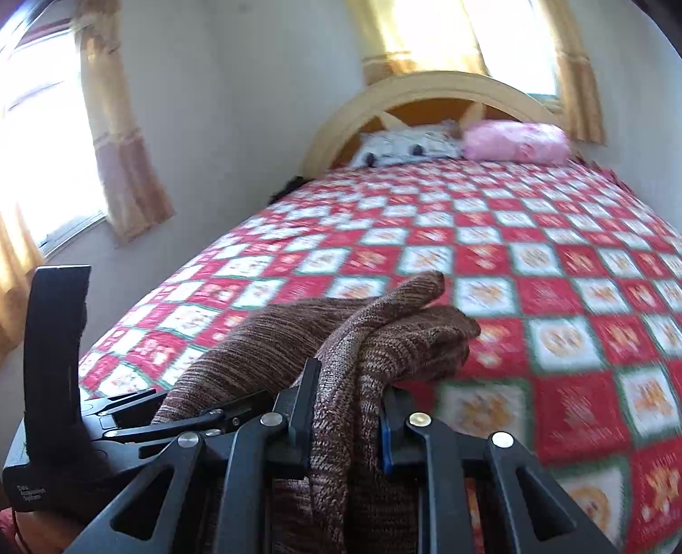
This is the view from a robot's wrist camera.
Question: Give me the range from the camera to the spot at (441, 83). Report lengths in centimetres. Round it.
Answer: It's about 126 cm away.

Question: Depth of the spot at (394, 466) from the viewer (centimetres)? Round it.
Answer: Close to 6 cm.

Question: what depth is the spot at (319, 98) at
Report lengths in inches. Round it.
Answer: It's 64 in away.

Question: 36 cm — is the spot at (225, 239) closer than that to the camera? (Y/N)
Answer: N

